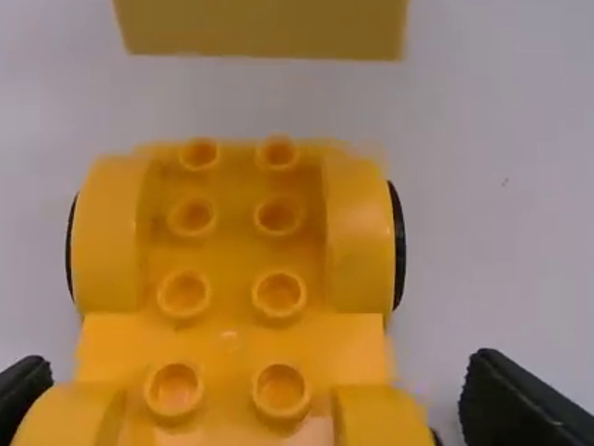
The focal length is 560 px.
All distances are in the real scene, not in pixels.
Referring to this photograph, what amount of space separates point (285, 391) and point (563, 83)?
5.46 inches

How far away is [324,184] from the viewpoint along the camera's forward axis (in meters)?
0.100

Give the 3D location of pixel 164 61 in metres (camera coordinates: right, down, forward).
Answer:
(-0.042, -0.051, 0.172)

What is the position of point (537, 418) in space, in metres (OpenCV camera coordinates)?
(0.029, 0.023, 0.071)

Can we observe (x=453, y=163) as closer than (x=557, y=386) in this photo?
No

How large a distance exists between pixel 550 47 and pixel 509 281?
0.096 meters

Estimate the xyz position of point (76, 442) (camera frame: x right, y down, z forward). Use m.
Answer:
(-0.027, 0.027, 0.068)

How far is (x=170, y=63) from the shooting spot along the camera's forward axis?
171mm

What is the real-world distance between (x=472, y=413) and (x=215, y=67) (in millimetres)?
126

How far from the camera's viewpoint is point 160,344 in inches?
3.44

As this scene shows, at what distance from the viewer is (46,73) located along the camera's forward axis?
0.166 metres

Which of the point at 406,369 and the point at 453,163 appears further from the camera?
the point at 453,163

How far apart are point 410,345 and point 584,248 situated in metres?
0.051

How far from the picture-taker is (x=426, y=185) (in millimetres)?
144

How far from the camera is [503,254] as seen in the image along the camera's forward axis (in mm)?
132

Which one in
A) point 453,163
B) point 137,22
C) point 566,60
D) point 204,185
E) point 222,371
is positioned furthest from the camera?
point 566,60

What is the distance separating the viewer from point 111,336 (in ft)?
0.287

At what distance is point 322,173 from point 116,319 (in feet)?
0.145

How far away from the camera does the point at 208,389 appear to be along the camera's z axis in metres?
0.082

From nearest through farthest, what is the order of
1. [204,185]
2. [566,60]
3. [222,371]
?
1. [222,371]
2. [204,185]
3. [566,60]

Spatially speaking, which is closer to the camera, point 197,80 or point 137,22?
point 137,22

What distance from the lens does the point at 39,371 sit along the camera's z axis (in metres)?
0.083
